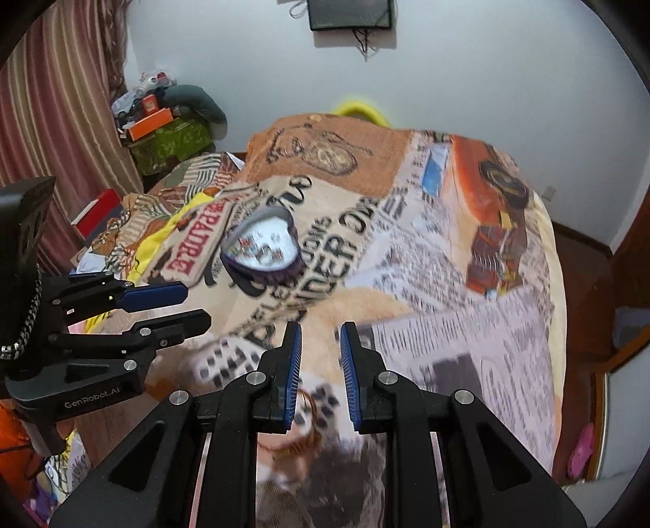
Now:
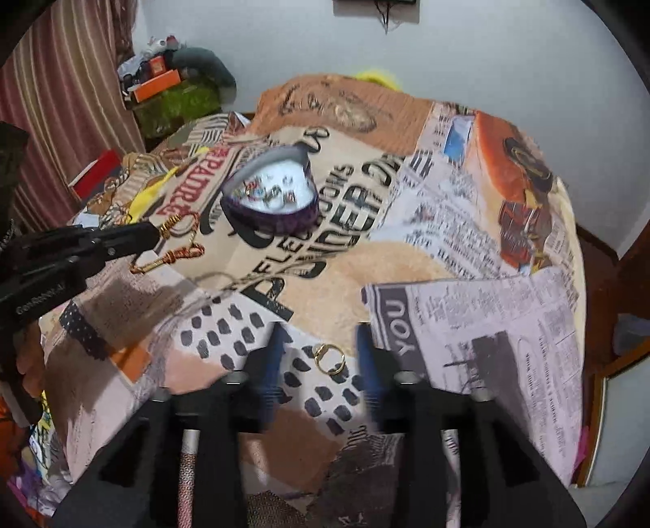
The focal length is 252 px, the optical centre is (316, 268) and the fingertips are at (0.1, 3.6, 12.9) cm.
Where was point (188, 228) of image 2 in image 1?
[195, 281]
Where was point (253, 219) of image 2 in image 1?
[248, 273]
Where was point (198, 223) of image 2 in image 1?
[203, 276]
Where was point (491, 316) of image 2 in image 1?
[454, 341]
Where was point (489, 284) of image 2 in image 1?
[452, 313]
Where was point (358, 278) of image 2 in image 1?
[332, 322]
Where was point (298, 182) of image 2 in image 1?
[284, 238]
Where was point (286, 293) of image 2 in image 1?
[277, 337]
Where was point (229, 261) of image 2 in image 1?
[231, 311]
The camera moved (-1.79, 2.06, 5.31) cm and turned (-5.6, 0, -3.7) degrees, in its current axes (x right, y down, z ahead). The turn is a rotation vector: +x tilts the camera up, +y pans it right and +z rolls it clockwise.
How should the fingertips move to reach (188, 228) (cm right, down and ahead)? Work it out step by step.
Match in image 1: (195, 281)
Lens distortion: too large to triangulate
Depth ≈ 24.5 cm
Right of the camera ≈ -13.9 cm
Down from the camera ≈ -4.4 cm
From the fingertips = (right, down, depth) − fingertips = (-13.9, -4.4, 24.5) − (0.1, 3.6, 12.9) = (-14.0, -8.0, 11.6) cm
Is that point where the fingertips would close? no
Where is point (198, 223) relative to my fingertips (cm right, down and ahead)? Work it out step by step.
Match in image 1: (203, 276)
Lens distortion: too large to triangulate
Depth ≈ 25.2 cm
Right of the camera ≈ -13.0 cm
Down from the camera ≈ -5.0 cm
From the fingertips = (right, down, depth) − fingertips = (-13.0, -5.0, 25.2) − (0.1, 3.6, 12.9) = (-13.1, -8.6, 12.3) cm
Is that point where the fingertips would close? no
